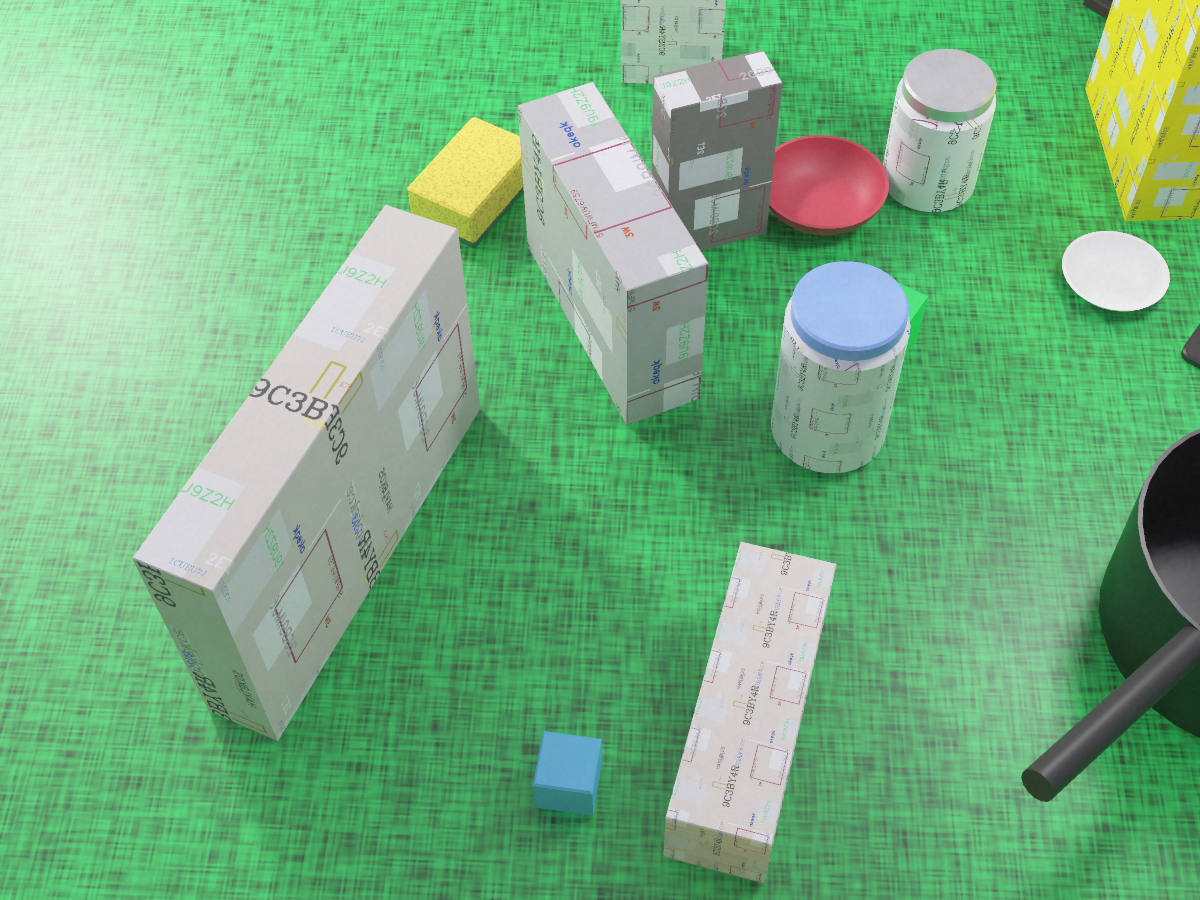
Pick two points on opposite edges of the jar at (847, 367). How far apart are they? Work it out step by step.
Actual size ≈ 8.5 cm
Opposite edges: (779, 358), (899, 375)
Size in the image = √((899 − 779)² + (375 − 358)²) = 121 px
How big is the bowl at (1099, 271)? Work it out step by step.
Actual size ≈ 8.4 cm
Opposite edges: (1063, 271), (1168, 271)
Size in the image = 1168 − 1063 = 105 px
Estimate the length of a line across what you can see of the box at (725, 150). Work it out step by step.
Actual size ≈ 9.8 cm
Opposite edges: (652, 149), (774, 151)
Size in the image = √((774 − 652)² + (151 − 149)²) = 122 px
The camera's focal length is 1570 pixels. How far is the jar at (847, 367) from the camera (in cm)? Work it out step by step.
Distance from the camera = focal length × actual size / size in the image = 1570 × 8.5 / 121 = 110.3 cm
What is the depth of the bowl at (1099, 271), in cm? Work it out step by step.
Distance from the camera = focal length × actual size / size in the image = 1570 × 8.4 / 105 = 125.6 cm
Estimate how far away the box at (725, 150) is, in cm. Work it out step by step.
Distance from the camera = focal length × actual size / size in the image = 1570 × 9.8 / 122 = 126.1 cm
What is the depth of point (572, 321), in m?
1.268
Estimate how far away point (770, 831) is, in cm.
96.0
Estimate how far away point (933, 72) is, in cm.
126.9
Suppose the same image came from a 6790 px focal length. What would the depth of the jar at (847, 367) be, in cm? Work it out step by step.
Distance from the camera = focal length × actual size / size in the image = 6790 × 8.5 / 121 = 477.0 cm
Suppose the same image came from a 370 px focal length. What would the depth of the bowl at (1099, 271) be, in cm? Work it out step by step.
Distance from the camera = focal length × actual size / size in the image = 370 × 8.4 / 105 = 29.6 cm
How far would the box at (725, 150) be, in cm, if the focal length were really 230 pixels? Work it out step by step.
Distance from the camera = focal length × actual size / size in the image = 230 × 9.8 / 122 = 18.5 cm
